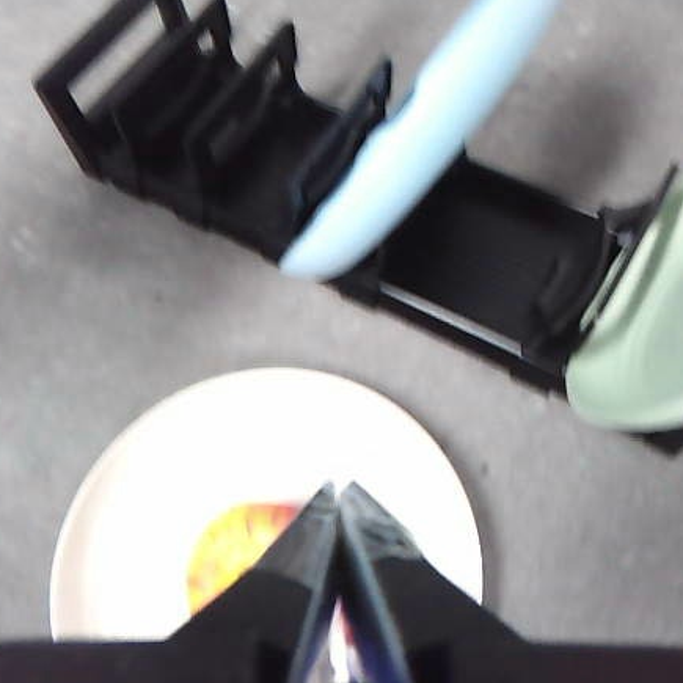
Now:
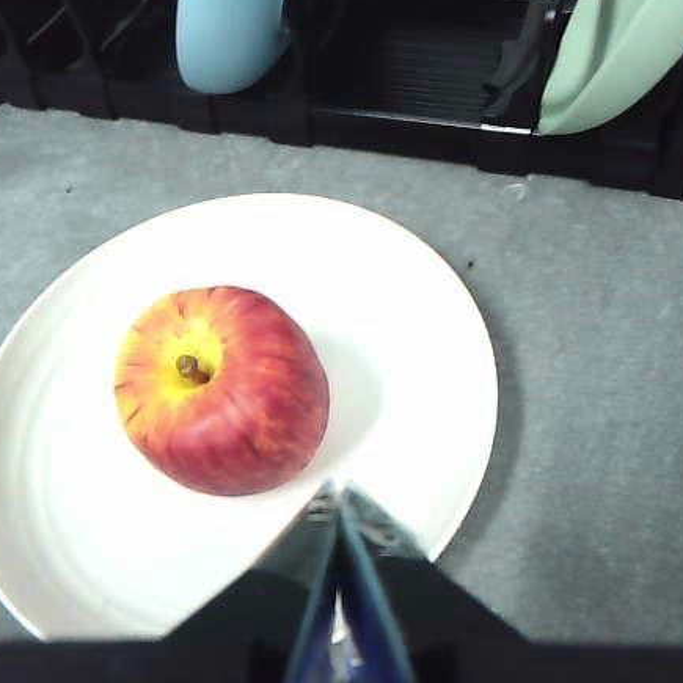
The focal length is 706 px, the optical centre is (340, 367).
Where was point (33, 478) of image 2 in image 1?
[104, 590]
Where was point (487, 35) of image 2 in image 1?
[548, 236]
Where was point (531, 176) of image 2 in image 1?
[553, 397]
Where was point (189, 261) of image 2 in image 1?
[254, 413]
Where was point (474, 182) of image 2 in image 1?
[505, 391]
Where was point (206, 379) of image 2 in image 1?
hidden
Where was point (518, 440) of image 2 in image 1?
hidden
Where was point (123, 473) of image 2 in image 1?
[173, 596]
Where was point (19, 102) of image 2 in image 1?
[121, 184]
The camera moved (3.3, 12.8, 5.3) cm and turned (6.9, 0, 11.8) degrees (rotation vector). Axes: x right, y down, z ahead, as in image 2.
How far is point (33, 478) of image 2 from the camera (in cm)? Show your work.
Same point in image 1: (104, 590)
Lens distortion: small
With the camera's turn undone = (104, 590) rotated by (-6.9, 0, -11.8) degrees = (154, 734)
Shift in y = 734 − 478 = 256 px
Pixels from centre = 734 − 367 = 367 px
Depth = (focal length × move down − pixels from centre × move ahead) ÷ shift = (706 × 12.8 − 367 × 5.3) ÷ 256 = (9036.8 − 1945.1) ÷ 256 = 7091.7 ÷ 256 = 27.7 cm
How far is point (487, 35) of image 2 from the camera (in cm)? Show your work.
Same point in image 1: (548, 236)
Lens distortion: small
With the camera's turn undone = (548, 236) rotated by (-6.9, 0, -11.8) degrees = (522, 283)
Shift in y = 283 − 35 = 248 px
Pixels from centre = 283 − 367 = -84 px
Depth = (focal length × move down − pixels from centre × move ahead) ÷ shift = (706 × 12.8 − (-84) × 5.3) ÷ 248 = (9036.8 − (-445.2)) ÷ 248 = 9482 ÷ 248 = 38.2 cm
